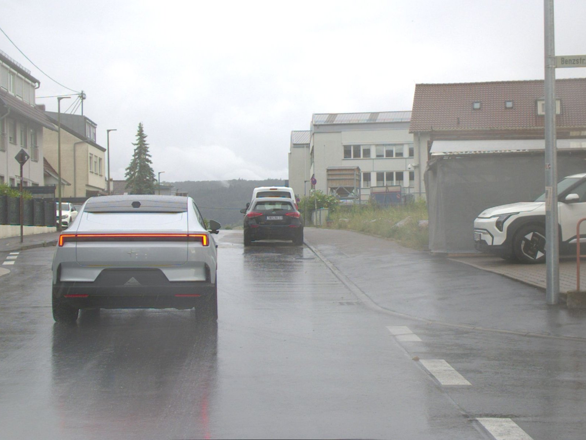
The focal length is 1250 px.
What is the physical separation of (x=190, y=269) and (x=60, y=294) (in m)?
1.49

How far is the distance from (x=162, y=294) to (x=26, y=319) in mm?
1540

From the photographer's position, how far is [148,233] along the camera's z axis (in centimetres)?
1395

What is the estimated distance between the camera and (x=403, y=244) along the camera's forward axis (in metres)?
31.2

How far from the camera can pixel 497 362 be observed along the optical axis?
25.2m

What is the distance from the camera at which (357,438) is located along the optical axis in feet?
25.7

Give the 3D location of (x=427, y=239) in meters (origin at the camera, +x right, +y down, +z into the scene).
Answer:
(3.28, 0.48, 30.64)

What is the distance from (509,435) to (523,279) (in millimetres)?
10737

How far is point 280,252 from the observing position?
121 feet

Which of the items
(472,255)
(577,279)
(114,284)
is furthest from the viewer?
(472,255)

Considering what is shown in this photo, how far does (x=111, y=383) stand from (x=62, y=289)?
121cm

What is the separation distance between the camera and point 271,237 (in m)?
40.2

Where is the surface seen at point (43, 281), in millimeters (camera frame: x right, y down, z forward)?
(-2795, 682, 14019)

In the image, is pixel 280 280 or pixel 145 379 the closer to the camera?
pixel 145 379

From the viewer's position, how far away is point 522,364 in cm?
2206

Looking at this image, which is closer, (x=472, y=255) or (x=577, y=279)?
(x=577, y=279)

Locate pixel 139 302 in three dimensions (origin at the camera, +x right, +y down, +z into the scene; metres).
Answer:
(-1.74, 0.93, 14.19)

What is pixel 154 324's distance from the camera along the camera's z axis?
556 inches

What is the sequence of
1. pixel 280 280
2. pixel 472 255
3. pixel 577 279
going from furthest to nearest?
pixel 280 280
pixel 472 255
pixel 577 279

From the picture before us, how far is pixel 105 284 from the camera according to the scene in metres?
14.0

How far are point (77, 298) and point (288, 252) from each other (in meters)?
23.1

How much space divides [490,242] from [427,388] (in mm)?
12941

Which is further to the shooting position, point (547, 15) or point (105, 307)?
point (547, 15)
